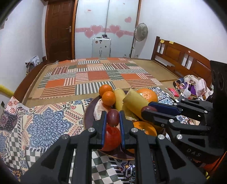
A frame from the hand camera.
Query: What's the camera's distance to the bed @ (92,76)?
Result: 73.8cm
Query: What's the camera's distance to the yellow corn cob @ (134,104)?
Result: 15.3cm
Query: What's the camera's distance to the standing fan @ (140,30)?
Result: 136.3cm
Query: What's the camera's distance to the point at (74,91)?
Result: 56.1cm
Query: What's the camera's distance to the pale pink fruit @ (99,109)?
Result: 18.4cm
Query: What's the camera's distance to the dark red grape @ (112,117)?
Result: 10.9cm
